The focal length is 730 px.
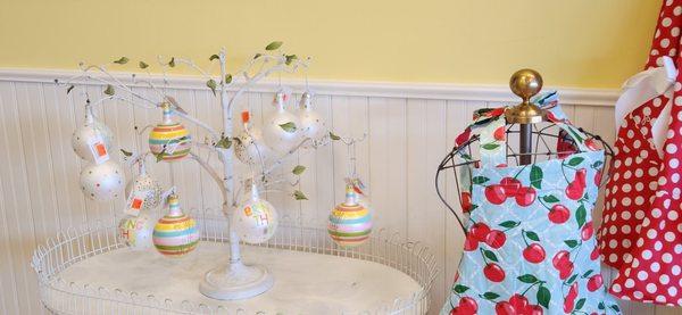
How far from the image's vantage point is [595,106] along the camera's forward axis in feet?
4.60

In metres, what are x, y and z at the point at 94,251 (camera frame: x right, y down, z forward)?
(-0.58, 0.22, 1.73)

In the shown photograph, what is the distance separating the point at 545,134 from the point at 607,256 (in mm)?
251

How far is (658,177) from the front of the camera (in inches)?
48.3

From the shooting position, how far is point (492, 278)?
1.18 m

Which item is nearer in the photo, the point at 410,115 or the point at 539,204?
the point at 539,204

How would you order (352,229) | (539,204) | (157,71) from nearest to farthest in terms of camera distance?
(539,204) → (352,229) → (157,71)

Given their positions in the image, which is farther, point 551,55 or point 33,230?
point 33,230

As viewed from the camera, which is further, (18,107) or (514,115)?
(18,107)

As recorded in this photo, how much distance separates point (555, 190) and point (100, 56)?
1.20 meters

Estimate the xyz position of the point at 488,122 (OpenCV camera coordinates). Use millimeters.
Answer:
(246, -59, 1226)

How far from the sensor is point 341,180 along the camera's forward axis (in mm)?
1670

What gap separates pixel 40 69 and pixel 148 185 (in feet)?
2.21

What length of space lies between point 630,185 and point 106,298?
0.99m

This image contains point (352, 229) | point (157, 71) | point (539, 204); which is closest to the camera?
point (539, 204)

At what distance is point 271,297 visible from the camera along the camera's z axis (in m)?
1.44

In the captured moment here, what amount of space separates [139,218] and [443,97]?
2.16 feet

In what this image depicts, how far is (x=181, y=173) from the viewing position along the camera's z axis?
6.00ft

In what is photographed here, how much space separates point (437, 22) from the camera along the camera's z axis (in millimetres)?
1489

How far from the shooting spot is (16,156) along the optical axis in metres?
2.02

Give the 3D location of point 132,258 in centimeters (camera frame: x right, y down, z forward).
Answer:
(-47, 23, 165)

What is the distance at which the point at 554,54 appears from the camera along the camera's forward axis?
141 cm

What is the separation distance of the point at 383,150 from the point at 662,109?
58 cm
